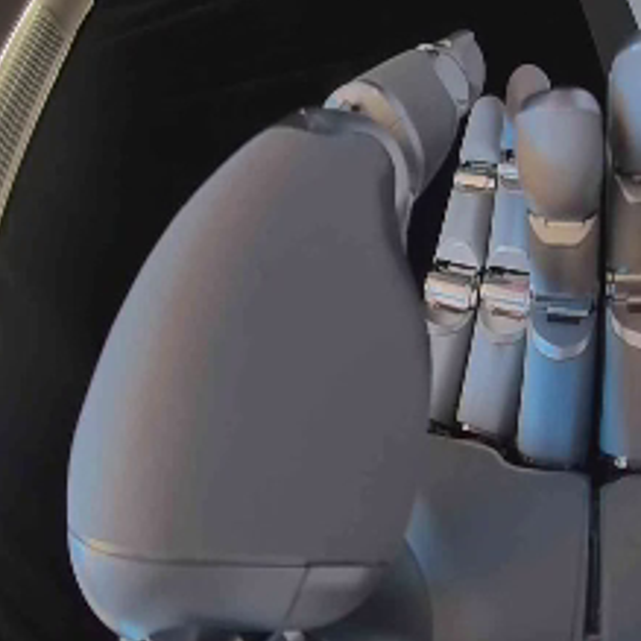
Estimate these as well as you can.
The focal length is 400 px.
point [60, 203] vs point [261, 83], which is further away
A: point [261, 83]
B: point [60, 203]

B

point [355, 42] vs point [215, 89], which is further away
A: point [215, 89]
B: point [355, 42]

A

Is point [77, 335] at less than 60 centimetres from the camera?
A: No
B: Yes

A

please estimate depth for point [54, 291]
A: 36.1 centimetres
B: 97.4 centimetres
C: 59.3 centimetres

B

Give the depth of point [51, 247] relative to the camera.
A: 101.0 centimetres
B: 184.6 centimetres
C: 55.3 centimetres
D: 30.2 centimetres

A

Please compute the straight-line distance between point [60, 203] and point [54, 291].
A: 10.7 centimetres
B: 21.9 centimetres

B

